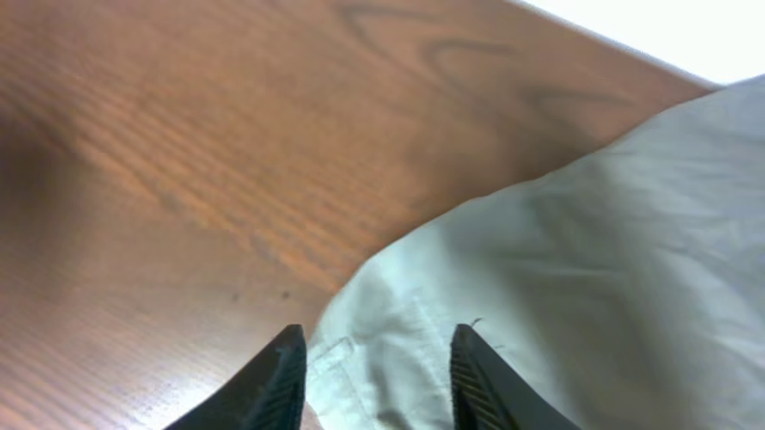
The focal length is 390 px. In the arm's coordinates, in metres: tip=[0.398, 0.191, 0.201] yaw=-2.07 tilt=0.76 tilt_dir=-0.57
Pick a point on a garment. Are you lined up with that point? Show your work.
Garment: pixel (601, 260)
Where the gripper would land if lowered straight down: (362, 350)
Gap right in the image ≈ 0.200 m
Gap up in the image ≈ 0.072 m
Image right, in the arm's axes = (cos(yaw), sin(yaw)) = (cos(-2.07), sin(-2.07)) = (-0.479, -0.878)
Image up, in the arm's axes = (-sin(yaw), cos(yaw)) = (0.878, -0.479)
Move = gap right · image right + gap up · image up = 0.200 · (-0.479, -0.878) + 0.072 · (0.878, -0.479) = (-0.033, -0.210) m
New position = tip + move = (0.398, 0.191) + (-0.033, -0.210) = (0.365, -0.019) m
Distance to move = √((-0.033)² + (-0.210)²) = 0.213 m
Lined up (within 0.02 m)? 0.213 ≥ 0.02, so no
